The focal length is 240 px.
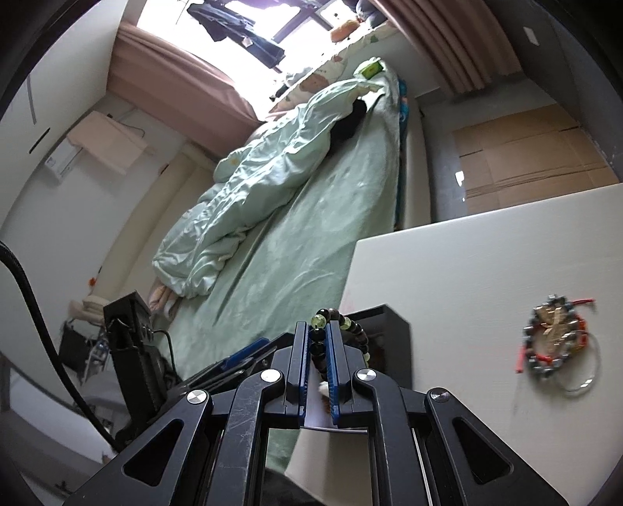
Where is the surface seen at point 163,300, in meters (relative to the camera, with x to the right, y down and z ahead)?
(-0.849, 0.179, 1.155)

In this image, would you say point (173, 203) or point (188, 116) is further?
point (173, 203)

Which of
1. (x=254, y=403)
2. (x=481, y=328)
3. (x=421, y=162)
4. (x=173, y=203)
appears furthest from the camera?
(x=173, y=203)

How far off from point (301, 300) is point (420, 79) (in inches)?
60.72

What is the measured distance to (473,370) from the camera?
0.16 metres

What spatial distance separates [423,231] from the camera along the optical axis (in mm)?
276

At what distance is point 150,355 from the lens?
0.14 m

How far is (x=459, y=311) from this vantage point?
19.7cm

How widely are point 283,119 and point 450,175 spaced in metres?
0.85

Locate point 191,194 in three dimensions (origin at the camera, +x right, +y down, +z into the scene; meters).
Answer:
(-1.186, -0.727, 2.034)

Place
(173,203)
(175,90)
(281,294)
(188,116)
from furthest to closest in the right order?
1. (173,203)
2. (188,116)
3. (175,90)
4. (281,294)

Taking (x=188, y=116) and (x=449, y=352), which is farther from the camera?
(x=188, y=116)

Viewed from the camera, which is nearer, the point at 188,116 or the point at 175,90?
the point at 175,90

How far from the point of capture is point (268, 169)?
2.310ft

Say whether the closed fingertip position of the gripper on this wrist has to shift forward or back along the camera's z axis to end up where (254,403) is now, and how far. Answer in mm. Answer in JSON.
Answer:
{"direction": "back", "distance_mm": 66}

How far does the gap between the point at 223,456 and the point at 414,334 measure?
21.8 centimetres

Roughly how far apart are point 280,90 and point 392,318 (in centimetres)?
228.4

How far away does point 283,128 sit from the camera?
1.03 m

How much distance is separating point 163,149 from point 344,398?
266.6cm

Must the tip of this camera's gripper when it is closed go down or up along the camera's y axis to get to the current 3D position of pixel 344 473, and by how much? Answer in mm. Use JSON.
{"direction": "down", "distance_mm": 174}

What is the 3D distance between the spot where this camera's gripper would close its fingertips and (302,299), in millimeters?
258

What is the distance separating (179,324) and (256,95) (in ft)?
6.45

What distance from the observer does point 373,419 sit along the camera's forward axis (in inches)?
2.41

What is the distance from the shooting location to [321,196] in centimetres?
53.6

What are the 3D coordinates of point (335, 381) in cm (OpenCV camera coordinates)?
(0.8, 3.9, 7.8)

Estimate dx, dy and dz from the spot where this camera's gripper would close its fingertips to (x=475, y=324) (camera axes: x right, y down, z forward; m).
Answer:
(0.146, 0.014, 0.049)

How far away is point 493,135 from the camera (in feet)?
2.35
